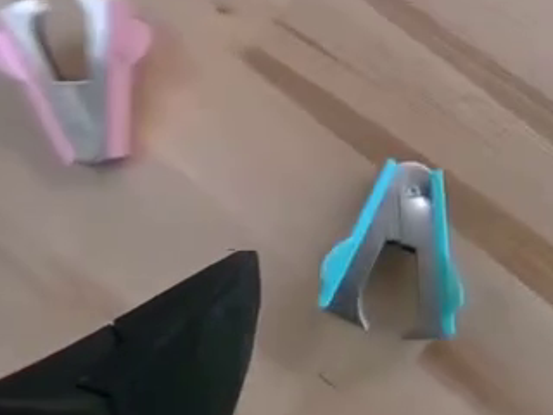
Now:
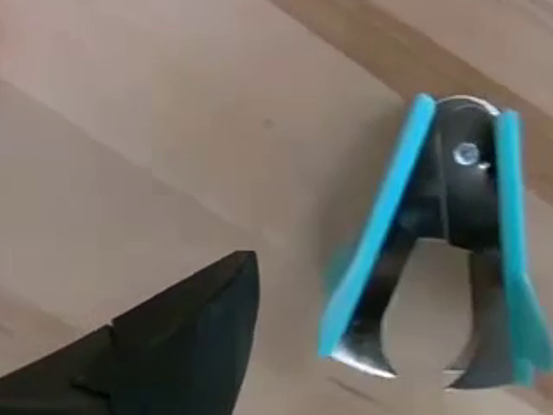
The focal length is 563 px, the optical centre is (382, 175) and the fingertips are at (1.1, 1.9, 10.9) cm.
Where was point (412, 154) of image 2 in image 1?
[382, 191]
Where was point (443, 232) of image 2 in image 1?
[398, 239]
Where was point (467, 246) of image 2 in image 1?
[412, 248]
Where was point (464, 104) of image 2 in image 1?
[413, 167]
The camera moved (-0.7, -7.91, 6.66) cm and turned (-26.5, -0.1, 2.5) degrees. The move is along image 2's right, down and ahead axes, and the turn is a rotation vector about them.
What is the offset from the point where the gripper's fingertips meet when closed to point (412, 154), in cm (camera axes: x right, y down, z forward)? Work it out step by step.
In image 1: (382, 191)
Lens distortion: small
Without the rotation = (382, 191) rotated by (26.5, 0.1, -2.5) degrees = (378, -86)
Shift in y = -86 - 154 = -240 px
Pixels from centre = -86 - 175 = -261 px
Depth = (focal length × move down - pixels from centre × move ahead) / shift = (563 × (-7.91) - (-261) × 6.66) / (-240) = (-4453.33 - (-1738.26)) / (-240) = -2715.07 / (-240) = 11.3 cm
Right of the camera = (x - centre x) × depth / focal length = (412 - 382) × 11.3 / 563 = 0.6 cm
Down from the camera = (y - centre y) × depth / focal length = (154 - 175) × 11.3 / 563 = -0.4 cm
Offset = (right, down, depth) - fingertips = (0.6, -0.4, 11.3) - (1.1, 1.9, 10.9) = (-0.5, -2.3, 0.4) cm
If I closed now, would that point be between the fingertips? no
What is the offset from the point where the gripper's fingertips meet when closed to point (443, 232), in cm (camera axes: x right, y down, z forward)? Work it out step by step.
In image 1: (398, 239)
Lens distortion: small
Without the rotation = (398, 239) rotated by (26.5, 0.1, -2.5) degrees = (397, -31)
Shift in y = -31 - 232 = -263 px
Pixels from centre = -31 - 175 = -206 px
Depth = (focal length × move down - pixels from centre × move ahead) / shift = (563 × (-7.91) - (-206) × 6.66) / (-263) = (-4453.33 - (-1371.96)) / (-263) = -3081.37 / (-263) = 11.7 cm
Right of the camera = (x - centre x) × depth / focal length = (443 - 382) × 11.7 / 563 = 1.3 cm
Down from the camera = (y - centre y) × depth / focal length = (232 - 175) × 11.7 / 563 = 1.2 cm
Offset = (right, down, depth) - fingertips = (1.3, 1.2, 11.7) - (1.1, 1.9, 10.9) = (0.2, -0.7, 0.8) cm
If I closed now, would that point be between the fingertips? maybe
